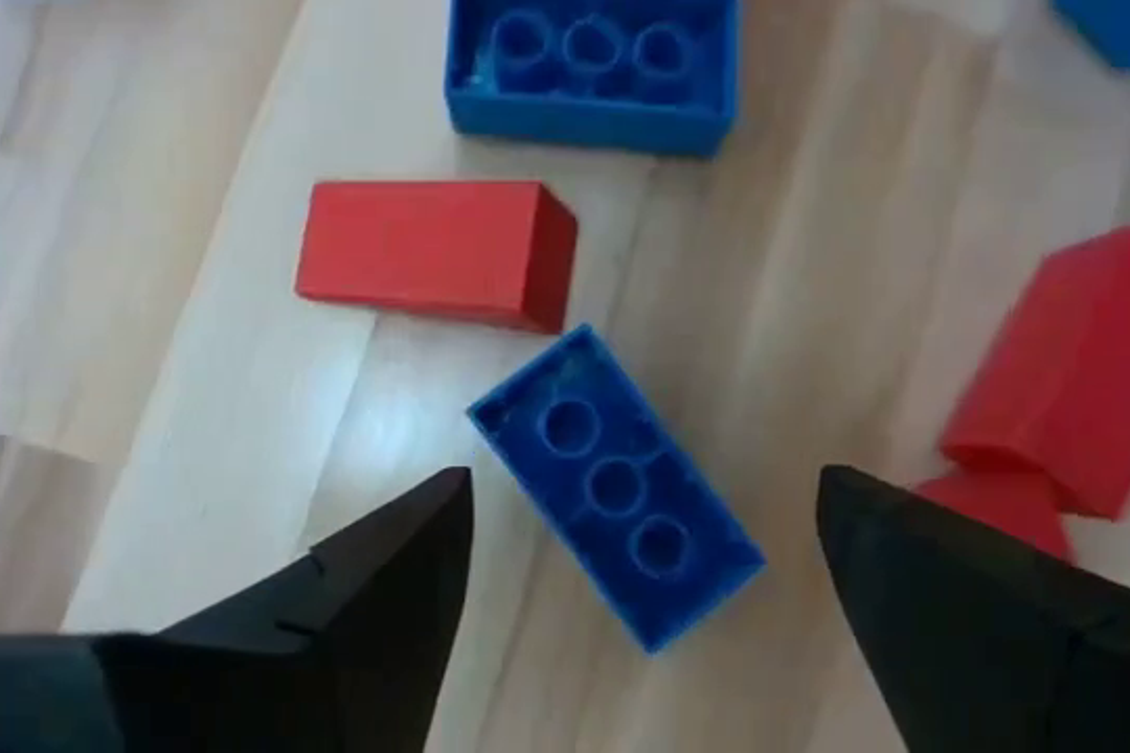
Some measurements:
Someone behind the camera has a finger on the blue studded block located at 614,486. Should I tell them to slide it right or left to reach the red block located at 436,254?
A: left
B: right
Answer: A
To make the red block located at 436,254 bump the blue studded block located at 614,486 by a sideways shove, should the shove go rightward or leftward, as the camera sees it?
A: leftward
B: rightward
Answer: B
